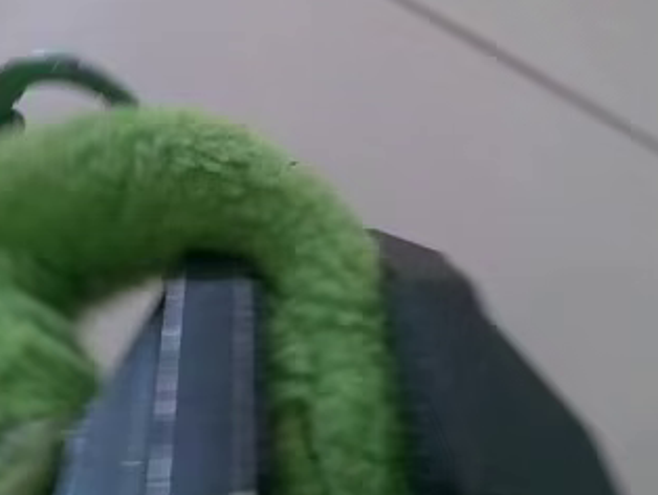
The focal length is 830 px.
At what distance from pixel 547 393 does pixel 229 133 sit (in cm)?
3.8

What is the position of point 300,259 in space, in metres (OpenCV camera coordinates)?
(-0.003, 0.001, 0.077)

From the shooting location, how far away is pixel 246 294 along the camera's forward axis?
0.07 meters

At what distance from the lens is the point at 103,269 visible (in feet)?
0.26

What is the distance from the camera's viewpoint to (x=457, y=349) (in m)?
0.07

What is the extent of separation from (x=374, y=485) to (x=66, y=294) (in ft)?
0.11

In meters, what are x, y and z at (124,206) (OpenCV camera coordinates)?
(-0.020, -0.004, 0.079)

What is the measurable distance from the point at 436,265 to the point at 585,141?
148 millimetres

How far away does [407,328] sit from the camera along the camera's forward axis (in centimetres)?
7.0

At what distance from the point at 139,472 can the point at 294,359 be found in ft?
0.06

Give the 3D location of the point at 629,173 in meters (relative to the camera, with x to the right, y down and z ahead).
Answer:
(0.073, -0.018, 0.212)

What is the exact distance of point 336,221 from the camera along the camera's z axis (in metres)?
0.08

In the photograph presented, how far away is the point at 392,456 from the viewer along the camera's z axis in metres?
0.07

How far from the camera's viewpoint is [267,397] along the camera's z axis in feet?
0.21

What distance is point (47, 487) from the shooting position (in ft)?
0.22

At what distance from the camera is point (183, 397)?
0.204ft

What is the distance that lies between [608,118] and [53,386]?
18.8cm

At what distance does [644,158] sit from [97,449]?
0.618 ft
